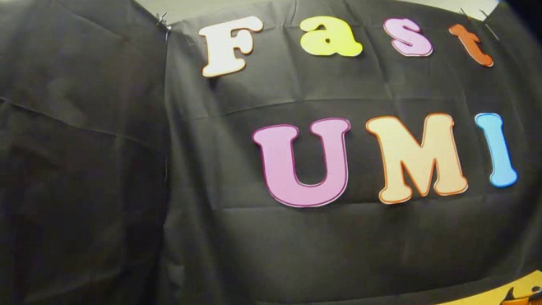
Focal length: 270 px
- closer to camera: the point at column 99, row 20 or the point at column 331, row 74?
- the point at column 99, row 20
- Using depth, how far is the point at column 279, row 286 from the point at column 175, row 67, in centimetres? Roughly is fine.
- 108cm
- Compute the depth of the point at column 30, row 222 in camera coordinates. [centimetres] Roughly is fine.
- 29cm
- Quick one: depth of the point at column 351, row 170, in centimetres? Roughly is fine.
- 81cm
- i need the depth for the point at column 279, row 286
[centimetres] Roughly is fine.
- 76cm
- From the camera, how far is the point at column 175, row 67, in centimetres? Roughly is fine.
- 107cm
